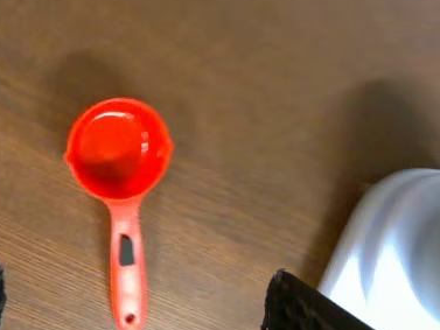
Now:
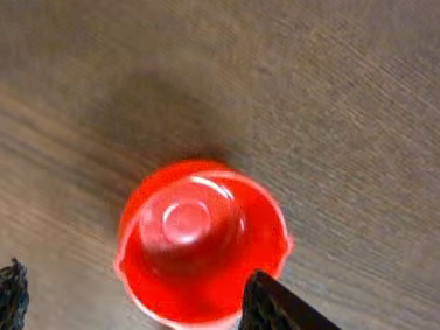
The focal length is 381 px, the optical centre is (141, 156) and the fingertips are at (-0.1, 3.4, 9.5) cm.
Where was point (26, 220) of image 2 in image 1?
[5, 147]
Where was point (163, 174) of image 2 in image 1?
[94, 107]
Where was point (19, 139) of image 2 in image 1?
out of view
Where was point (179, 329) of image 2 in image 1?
[106, 202]
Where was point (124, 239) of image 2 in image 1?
[70, 145]
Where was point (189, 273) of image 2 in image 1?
[113, 177]
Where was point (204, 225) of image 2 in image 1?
[121, 145]
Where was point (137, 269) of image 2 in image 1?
[79, 165]
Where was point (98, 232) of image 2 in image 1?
[53, 154]
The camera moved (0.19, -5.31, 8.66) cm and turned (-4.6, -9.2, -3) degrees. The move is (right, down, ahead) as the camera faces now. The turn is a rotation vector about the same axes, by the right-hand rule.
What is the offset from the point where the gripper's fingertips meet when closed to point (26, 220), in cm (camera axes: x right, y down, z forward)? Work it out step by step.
Same point in image 1: (5, 147)
Lens distortion: small
Without the rotation = (5, 147) rotated by (4.6, 9.2, 3) degrees = (72, 112)
Shift in y = 112 − 220 = -108 px
Pixels from centre = 112 − 156 = -44 px
Depth = (focal length × move down − pixels from centre × move ahead) ÷ shift = (381 × (-5.31) − (-44) × 8.66) ÷ (-108) = (-2023.11 − (-381.04)) ÷ (-108) = -1642.07 ÷ (-108) = 15.2 cm
Right of the camera = (x − centre x) × depth ÷ focal length = (26 − 141) × 15.2 ÷ 381 = -4.6 cm
Down from the camera = (y − centre y) × depth ÷ focal length = (220 − 156) × 15.2 ÷ 381 = 2.6 cm
From the fingertips = (right, down, depth) − fingertips = (-4.6, 2.6, 15.2) − (-0.1, 3.4, 9.5) = (-4.5, -0.8, 5.7) cm
Between the fingers? no
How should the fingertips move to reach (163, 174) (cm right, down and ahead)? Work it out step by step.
Same point in image 1: (94, 107)
Lens distortion: small
Without the rotation = (94, 107) rotated by (4.6, 9.2, 3) degrees = (159, 75)
Shift in y = 75 − 174 = -99 px
Pixels from centre = 75 − 156 = -81 px
Depth = (focal length × move down − pixels from centre × move ahead) ÷ shift = (381 × (-5.31) − (-81) × 8.66) ÷ (-99) = (-2023.11 − (-701.46)) ÷ (-99) = -1321.65 ÷ (-99) = 13.4 cm
Right of the camera = (x − centre x) × depth ÷ focal length = (163 − 141) × 13.4 ÷ 381 = 0.8 cm
Down from the camera = (y − centre y) × depth ÷ focal length = (174 − 156) × 13.4 ÷ 381 = 0.6 cm
From the fingertips = (right, down, depth) − fingertips = (0.8, 0.6, 13.4) − (-0.1, 3.4, 9.5) = (0.9, -2.8, 3.9) cm
Between the fingers? no
